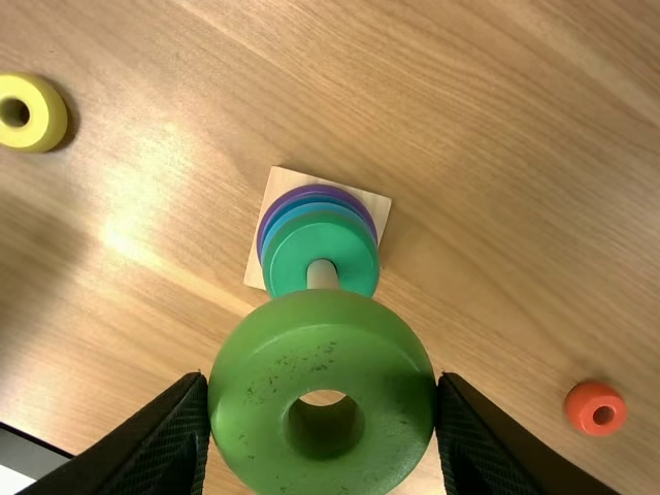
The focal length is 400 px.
**Quick one: depth of pixel (566, 282) in inches?**
12.1 in.

**How far from pixel (44, 36) is pixel (566, 282) in inches?**
15.9 in or so.

**Pixel (167, 360) from pixel (458, 203), distance in inches?**
Close to 9.8 in.

**At what distance from the camera does pixel (458, 203) appear in inches?**
I'd estimate 11.4 in.

**how far is it pixel (75, 60) to pixel (496, 107)
Measure in inches.**
Around 11.1 in.

**Which is nearer to the camera, would you say: pixel (167, 360) or pixel (44, 36)?**
Pixel (44, 36), by the look of it.

**Can you tell me which is farther away, pixel (79, 405) or pixel (75, 60)?**
Pixel (79, 405), it's more distant.

